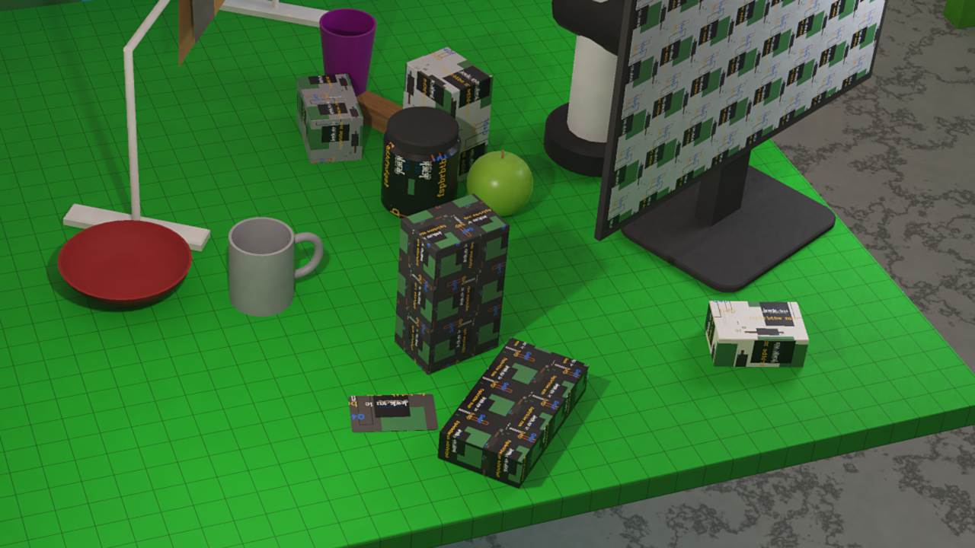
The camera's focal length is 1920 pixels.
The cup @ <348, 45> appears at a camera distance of 2.3 m.
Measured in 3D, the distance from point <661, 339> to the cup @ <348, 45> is 0.6 m.
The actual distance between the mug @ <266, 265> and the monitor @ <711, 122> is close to 0.5 m.
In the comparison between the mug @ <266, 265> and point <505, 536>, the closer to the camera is the mug @ <266, 265>.
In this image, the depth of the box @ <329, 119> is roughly 2.2 m.
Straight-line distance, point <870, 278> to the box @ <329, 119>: 0.6 m.
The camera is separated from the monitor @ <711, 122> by 2.1 m.
